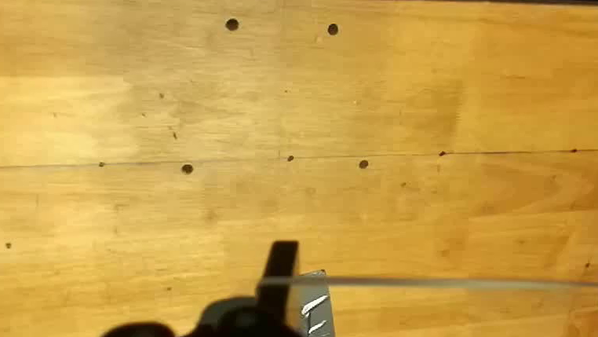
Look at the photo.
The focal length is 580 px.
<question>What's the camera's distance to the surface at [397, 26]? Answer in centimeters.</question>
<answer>Around 47.0 centimeters.</answer>
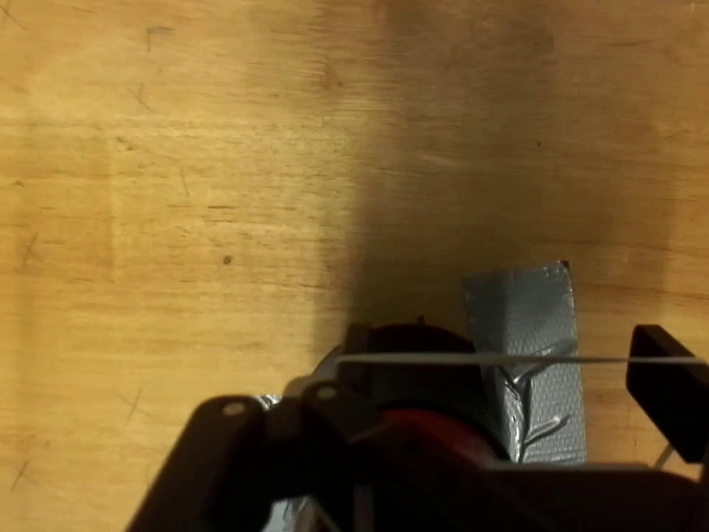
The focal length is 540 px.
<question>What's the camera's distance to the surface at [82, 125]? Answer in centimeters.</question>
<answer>Around 24.9 centimeters.</answer>
